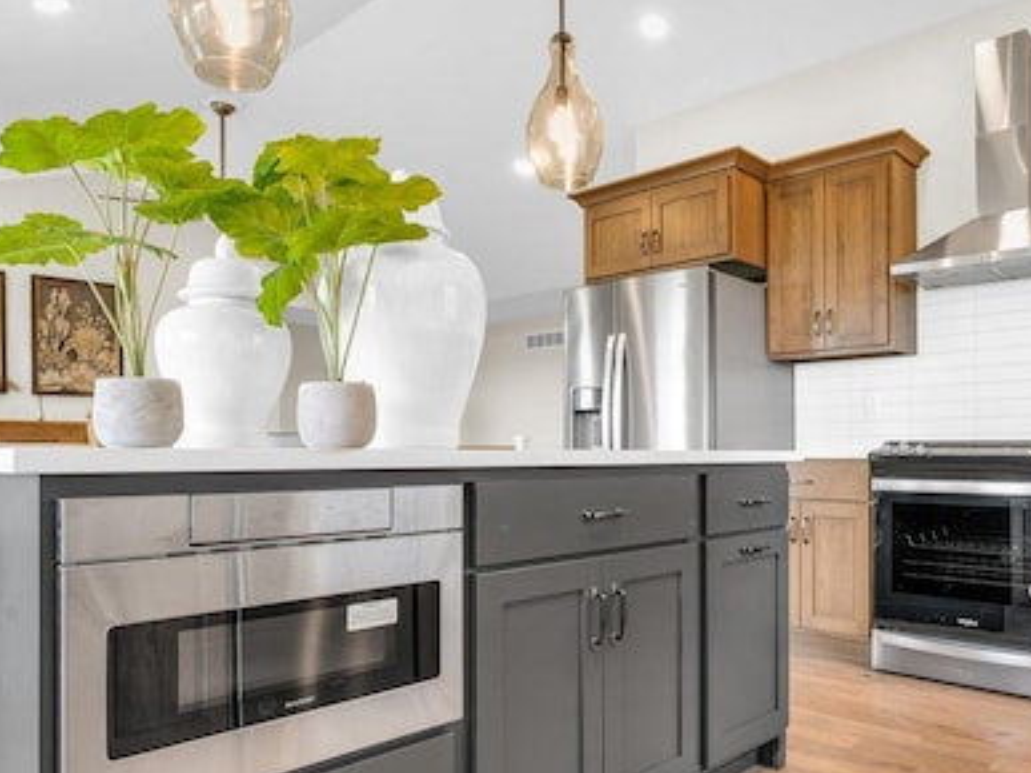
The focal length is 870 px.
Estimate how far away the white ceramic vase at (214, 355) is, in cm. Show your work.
Edges: (220, 235), (220, 448)
Real size ≈ 37.8 cm
Apparent size = 448 − 235 = 213 px
Distance = focal length × real size ÷ apparent size = 870 × 37.8 ÷ 213 = 154.4 cm
